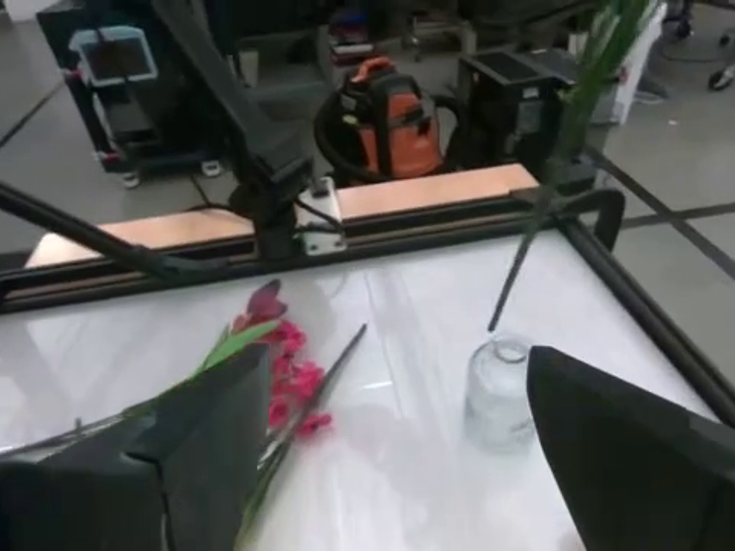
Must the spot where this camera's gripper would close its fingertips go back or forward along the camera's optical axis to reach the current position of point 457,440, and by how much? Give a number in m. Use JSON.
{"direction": "forward", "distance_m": 0.311}

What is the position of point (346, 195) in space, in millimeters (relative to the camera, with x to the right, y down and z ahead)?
(-32, -122, 752)

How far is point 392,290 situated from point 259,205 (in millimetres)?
179

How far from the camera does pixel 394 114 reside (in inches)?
76.60

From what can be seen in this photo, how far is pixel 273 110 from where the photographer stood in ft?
9.64

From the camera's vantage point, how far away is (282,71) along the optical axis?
9.562 ft

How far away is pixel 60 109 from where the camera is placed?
3547 millimetres

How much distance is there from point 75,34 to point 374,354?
233.6 cm

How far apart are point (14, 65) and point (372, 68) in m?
4.07

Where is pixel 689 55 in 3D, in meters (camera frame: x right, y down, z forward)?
(2.299, -1.569, 3.555)

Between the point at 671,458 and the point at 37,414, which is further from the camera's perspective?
the point at 37,414

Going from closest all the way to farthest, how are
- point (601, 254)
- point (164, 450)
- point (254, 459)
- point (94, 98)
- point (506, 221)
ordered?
point (164, 450), point (254, 459), point (601, 254), point (506, 221), point (94, 98)

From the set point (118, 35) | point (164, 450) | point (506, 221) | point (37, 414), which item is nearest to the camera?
point (164, 450)

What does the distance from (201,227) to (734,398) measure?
2.094 ft

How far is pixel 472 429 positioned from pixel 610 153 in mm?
2564

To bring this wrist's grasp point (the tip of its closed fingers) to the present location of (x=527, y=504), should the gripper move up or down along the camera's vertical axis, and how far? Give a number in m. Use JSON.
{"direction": "down", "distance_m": 0.154}

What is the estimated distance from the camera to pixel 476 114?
7.532 ft

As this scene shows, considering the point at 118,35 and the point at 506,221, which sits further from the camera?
the point at 118,35

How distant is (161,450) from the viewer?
60mm

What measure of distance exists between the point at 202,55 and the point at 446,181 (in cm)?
39.5

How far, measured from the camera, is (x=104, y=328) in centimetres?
55.6

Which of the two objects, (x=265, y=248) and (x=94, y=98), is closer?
(x=265, y=248)

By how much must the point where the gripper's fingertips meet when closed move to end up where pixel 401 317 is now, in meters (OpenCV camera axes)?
(0.029, 0.027, 0.430)

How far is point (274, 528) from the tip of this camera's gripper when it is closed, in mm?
323

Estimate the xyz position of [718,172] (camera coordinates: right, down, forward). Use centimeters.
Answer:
(165.3, -48.7, 234.6)

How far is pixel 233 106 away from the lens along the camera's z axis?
508 millimetres

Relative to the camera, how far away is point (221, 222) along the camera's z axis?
0.71 m
